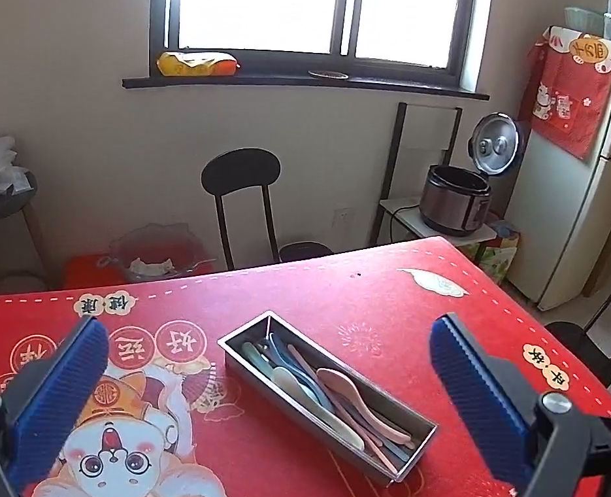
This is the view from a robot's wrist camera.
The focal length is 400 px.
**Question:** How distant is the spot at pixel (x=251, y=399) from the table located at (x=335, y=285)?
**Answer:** about 28.5 cm

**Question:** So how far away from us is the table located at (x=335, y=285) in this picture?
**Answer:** about 71.3 cm

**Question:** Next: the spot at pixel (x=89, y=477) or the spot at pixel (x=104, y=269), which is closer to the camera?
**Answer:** the spot at pixel (x=89, y=477)

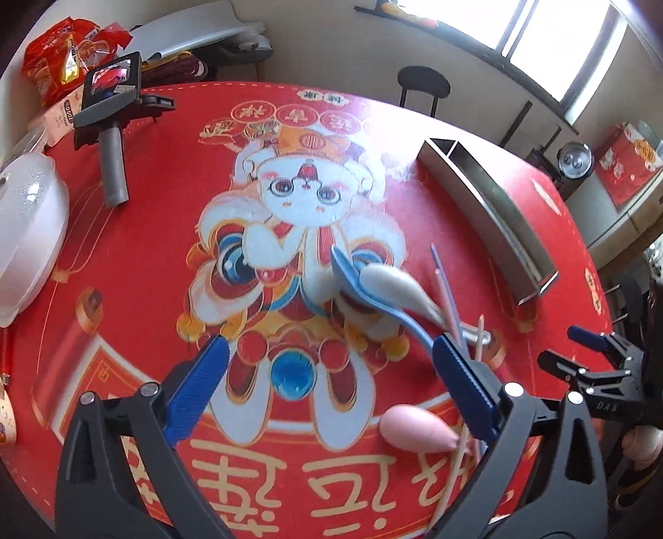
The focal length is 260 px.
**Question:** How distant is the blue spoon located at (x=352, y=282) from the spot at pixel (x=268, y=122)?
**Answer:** about 29.2 cm

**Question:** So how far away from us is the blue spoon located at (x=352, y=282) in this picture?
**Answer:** about 21.4 cm

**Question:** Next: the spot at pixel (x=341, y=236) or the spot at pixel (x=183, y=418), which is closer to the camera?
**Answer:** the spot at pixel (x=183, y=418)

